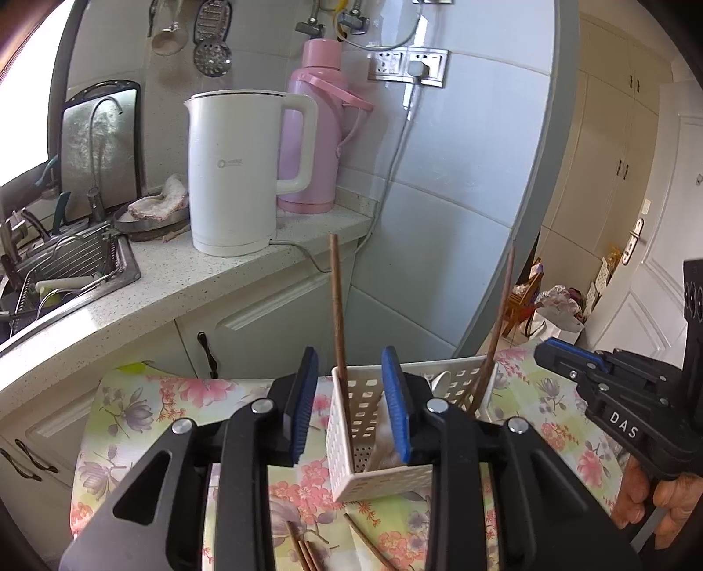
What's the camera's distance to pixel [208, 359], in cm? 41.2 cm
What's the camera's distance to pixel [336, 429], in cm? 18.5 cm
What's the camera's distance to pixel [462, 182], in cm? 44.8 cm
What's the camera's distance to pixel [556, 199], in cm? 155.1 cm
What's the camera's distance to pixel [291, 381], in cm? 9.5 cm
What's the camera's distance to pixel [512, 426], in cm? 6.4 cm
